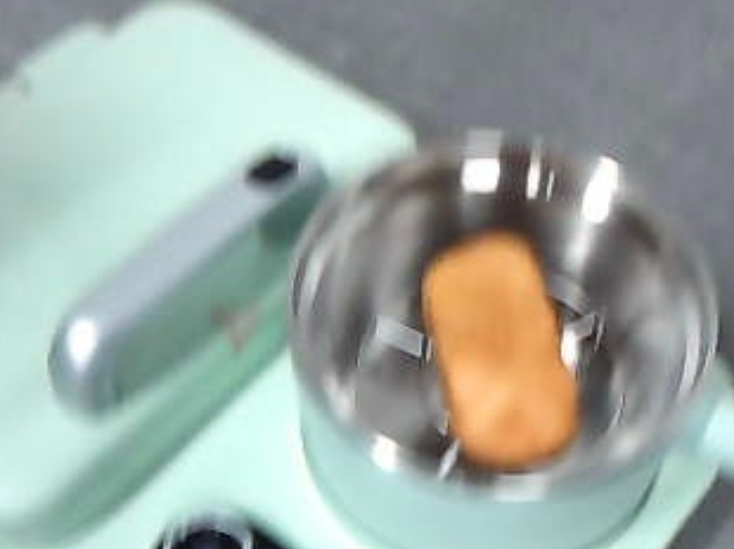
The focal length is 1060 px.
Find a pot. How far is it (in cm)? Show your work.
Pixel: (631, 292)
Edge pixels: (577, 156), (613, 531)
Size in the image = √((613 - 577)² + (531 - 156)²) = 377 px
Actual size ≈ 14.6 cm
Depth = focal length · actual size / size in the image = 1060 · 14.6 / 377 = 41.1 cm
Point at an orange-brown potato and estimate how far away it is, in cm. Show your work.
Pixel: (488, 311)
Edge pixels: (440, 365), (560, 337)
Size in the image = √((560 - 440)² + (365 - 337)²) = 123 px
Actual size ≈ 4.5 cm
Depth = focal length · actual size / size in the image = 1060 · 4.5 / 123 = 38.8 cm
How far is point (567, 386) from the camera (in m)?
0.384
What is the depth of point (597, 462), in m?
0.356
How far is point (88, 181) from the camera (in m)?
0.458
